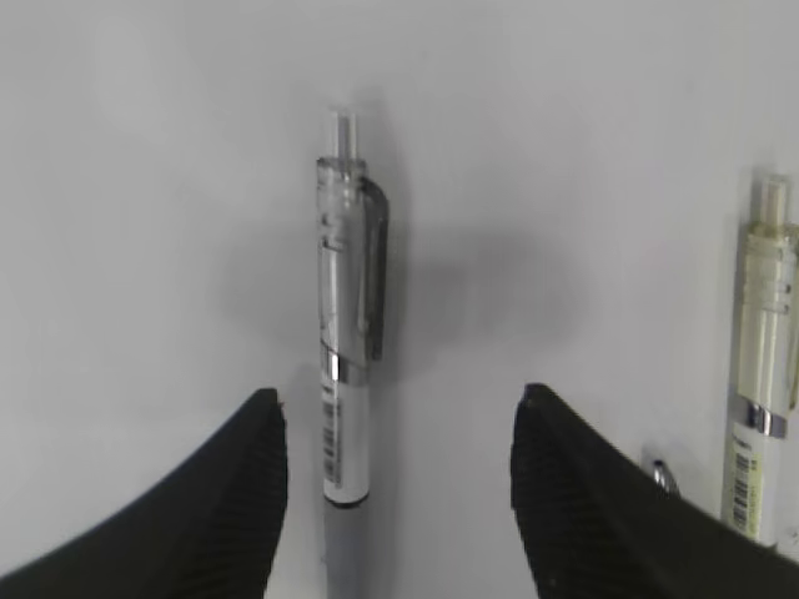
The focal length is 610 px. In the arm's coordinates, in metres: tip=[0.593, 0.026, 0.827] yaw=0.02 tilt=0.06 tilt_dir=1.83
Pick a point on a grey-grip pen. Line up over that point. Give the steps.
Grey-grip pen: pixel (345, 362)
Spot straight below the gripper: (395, 331)
Error right in the image ~ -0.011 m
Error up in the image ~ -0.004 m
Image right, in the arm's axes = (cos(yaw), sin(yaw)) = (cos(0.02), sin(0.02)) = (1.000, 0.020)
Image up, in the arm's axes = (-sin(yaw), cos(yaw)) = (-0.020, 1.000)
Move = error right * image right + error up * image up = -0.011 * (1.000, 0.020) + (-0.004) * (-0.020, 1.000) = (-0.011, -0.004) m
New position = tip + move = (0.593, 0.026) + (-0.011, -0.004) = (0.582, 0.022) m
Length of the move = sqrt((-0.011)**2 + (-0.004)**2) = 0.012 m
Lined up to begin with (within 0.02 m)? 0.012 < 0.02, so yes
